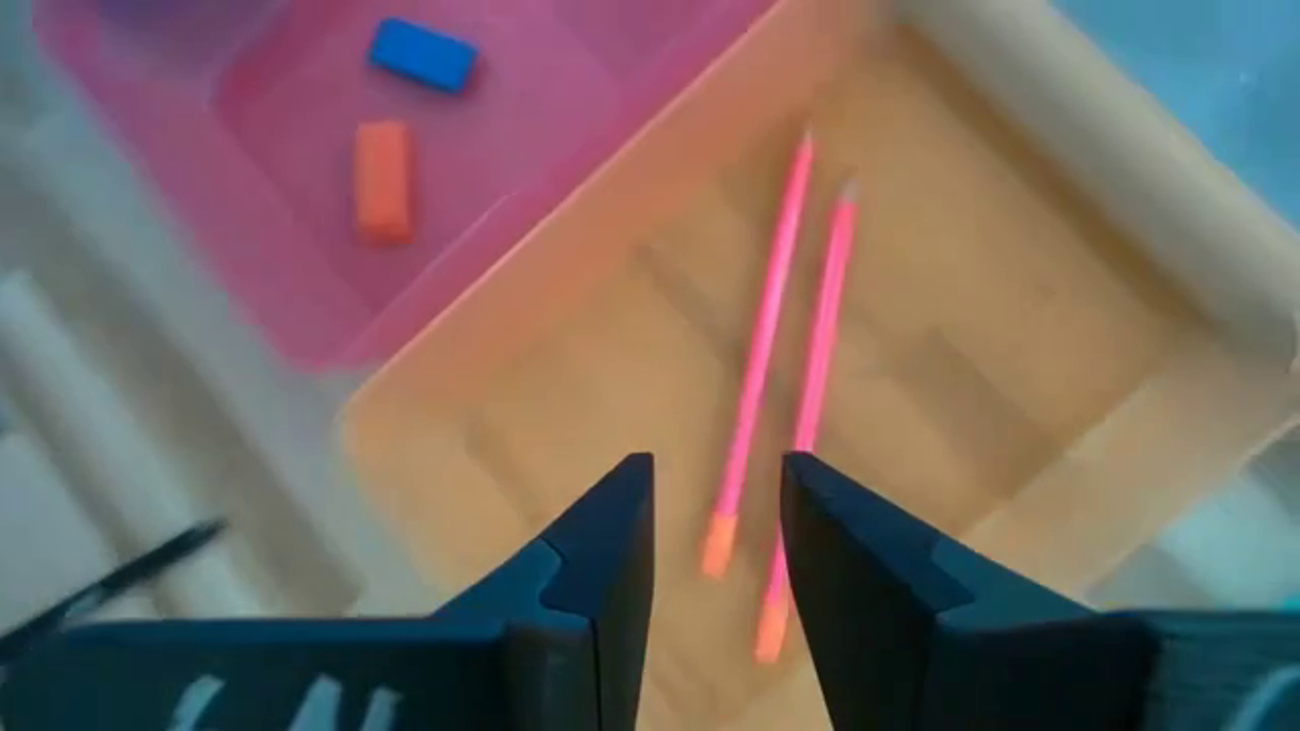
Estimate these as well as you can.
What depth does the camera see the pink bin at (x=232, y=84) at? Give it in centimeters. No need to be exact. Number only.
30
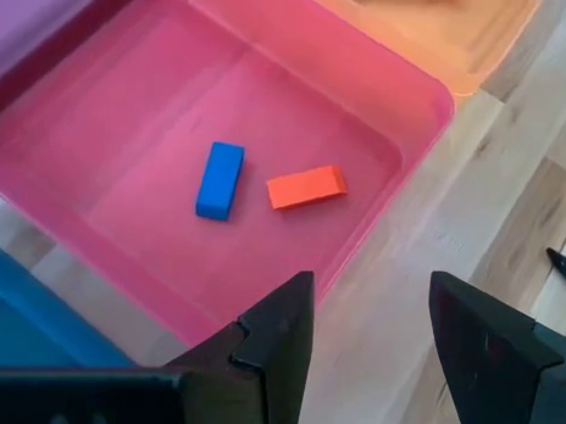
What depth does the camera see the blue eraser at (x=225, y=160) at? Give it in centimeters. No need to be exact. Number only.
26
